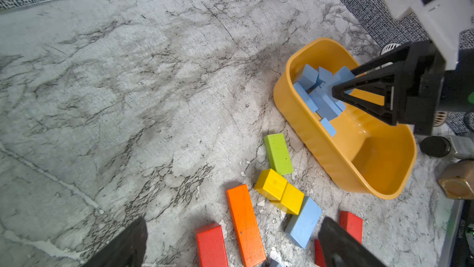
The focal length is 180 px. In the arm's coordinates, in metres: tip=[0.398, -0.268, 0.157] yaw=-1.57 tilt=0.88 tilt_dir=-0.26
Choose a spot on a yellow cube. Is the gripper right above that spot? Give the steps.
Yellow cube: pixel (270, 183)
Spot straight below the gripper: (197, 210)
Offset right in the image ~ 0.089 m
Offset up in the image ~ 0.029 m
Image right, in the arm's axes = (cos(yaw), sin(yaw)) = (cos(-1.57), sin(-1.57)) = (0.001, -1.000)
Image up, in the arm's axes = (-sin(yaw), cos(yaw)) = (1.000, 0.001)
Move = offset right * image right + offset up * image up = 0.089 * (0.001, -1.000) + 0.029 * (1.000, 0.001) = (0.029, -0.089) m
Target = tip + move = (0.398, -0.268) + (0.029, -0.089) = (0.427, -0.357) m
Distance to move = sqrt(0.029**2 + (-0.089)**2) = 0.094 m
Lined up (within 0.02 m)? 0.094 >= 0.02, so no
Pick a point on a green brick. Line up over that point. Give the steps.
Green brick: pixel (277, 153)
Spot straight below the gripper: (197, 210)
Offset right in the image ~ 0.112 m
Offset up in the image ~ 0.071 m
Image right, in the arm's axes = (cos(yaw), sin(yaw)) = (cos(-1.57), sin(-1.57)) = (0.001, -1.000)
Image up, in the arm's axes = (-sin(yaw), cos(yaw)) = (1.000, 0.001)
Move = offset right * image right + offset up * image up = 0.112 * (0.001, -1.000) + 0.071 * (1.000, 0.001) = (0.071, -0.112) m
Target = tip + move = (0.398, -0.268) + (0.071, -0.112) = (0.469, -0.380) m
Distance to move = sqrt(0.071**2 + (-0.112)**2) = 0.133 m
Lined up before the move (within 0.02 m)? 0.133 >= 0.02, so no
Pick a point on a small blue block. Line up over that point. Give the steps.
Small blue block: pixel (302, 224)
Spot straight below the gripper: (197, 210)
Offset right in the image ~ 0.140 m
Offset up in the image ~ -0.018 m
Image right, in the arm's axes = (cos(yaw), sin(yaw)) = (cos(-1.57), sin(-1.57)) = (0.001, -1.000)
Image up, in the arm's axes = (-sin(yaw), cos(yaw)) = (1.000, 0.001)
Move = offset right * image right + offset up * image up = 0.140 * (0.001, -1.000) + (-0.018) * (1.000, 0.001) = (-0.018, -0.140) m
Target = tip + move = (0.398, -0.268) + (-0.018, -0.140) = (0.380, -0.408) m
Distance to move = sqrt((-0.018)**2 + (-0.140)**2) = 0.141 m
Lined up before the move (within 0.02 m)? 0.141 >= 0.02, so no
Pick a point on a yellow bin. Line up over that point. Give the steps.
Yellow bin: pixel (366, 157)
Spot straight below the gripper: (197, 210)
Offset right in the image ~ 0.301 m
Offset up in the image ~ 0.077 m
Image right, in the arm's axes = (cos(yaw), sin(yaw)) = (cos(-1.57), sin(-1.57)) = (0.001, -1.000)
Image up, in the arm's axes = (-sin(yaw), cos(yaw)) = (1.000, 0.001)
Move = offset right * image right + offset up * image up = 0.301 * (0.001, -1.000) + 0.077 * (1.000, 0.001) = (0.077, -0.301) m
Target = tip + move = (0.398, -0.268) + (0.077, -0.301) = (0.475, -0.569) m
Distance to move = sqrt(0.077**2 + (-0.301)**2) = 0.311 m
Lined up before the move (within 0.02 m)? 0.311 >= 0.02, so no
